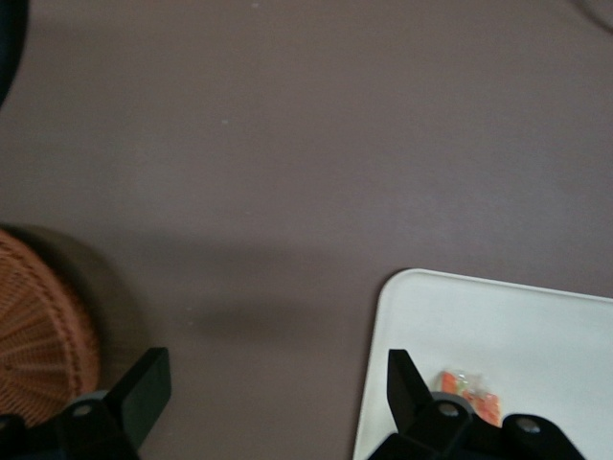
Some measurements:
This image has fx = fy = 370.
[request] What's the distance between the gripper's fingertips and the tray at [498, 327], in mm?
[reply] 257 millimetres
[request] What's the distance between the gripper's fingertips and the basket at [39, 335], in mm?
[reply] 313 millimetres
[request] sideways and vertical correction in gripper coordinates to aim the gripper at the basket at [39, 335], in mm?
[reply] left: 244 millimetres, down: 75 millimetres
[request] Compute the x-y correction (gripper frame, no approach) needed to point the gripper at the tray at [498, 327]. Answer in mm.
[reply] right: 187 millimetres, down: 60 millimetres
